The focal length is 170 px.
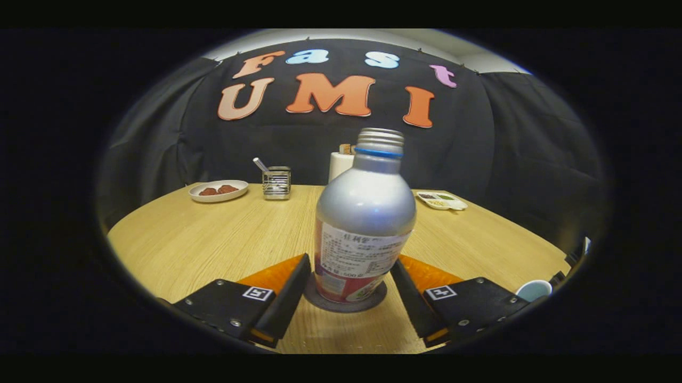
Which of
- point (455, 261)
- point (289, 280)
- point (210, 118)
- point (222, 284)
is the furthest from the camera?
point (210, 118)

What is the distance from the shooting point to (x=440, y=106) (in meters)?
0.65

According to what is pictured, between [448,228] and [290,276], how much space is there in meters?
0.39

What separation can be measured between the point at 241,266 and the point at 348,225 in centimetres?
18.7

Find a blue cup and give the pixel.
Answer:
[533, 290]

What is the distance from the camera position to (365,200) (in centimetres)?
9.1

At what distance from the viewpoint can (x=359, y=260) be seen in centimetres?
10.0

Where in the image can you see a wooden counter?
[186, 239]

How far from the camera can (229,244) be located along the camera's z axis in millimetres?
223

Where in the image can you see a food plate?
[218, 190]

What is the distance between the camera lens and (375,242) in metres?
0.09

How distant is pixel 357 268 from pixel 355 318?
84 mm

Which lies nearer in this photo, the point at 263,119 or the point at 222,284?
the point at 222,284

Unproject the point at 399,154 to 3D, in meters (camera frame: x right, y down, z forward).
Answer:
(0.032, -0.029, 0.095)

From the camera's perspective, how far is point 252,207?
391 mm

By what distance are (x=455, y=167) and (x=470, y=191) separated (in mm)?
197

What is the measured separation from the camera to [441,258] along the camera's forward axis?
24.6cm

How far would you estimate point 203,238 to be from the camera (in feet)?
0.73

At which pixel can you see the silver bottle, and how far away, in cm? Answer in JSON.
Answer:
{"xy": [364, 213], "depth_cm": 9.0}

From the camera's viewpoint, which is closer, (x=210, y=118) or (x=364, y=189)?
(x=364, y=189)

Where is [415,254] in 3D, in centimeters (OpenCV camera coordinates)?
(11.9, 10.8, 26.4)

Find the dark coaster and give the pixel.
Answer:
[350,307]

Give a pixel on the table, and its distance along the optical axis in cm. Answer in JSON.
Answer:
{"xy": [213, 239], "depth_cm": 22.6}
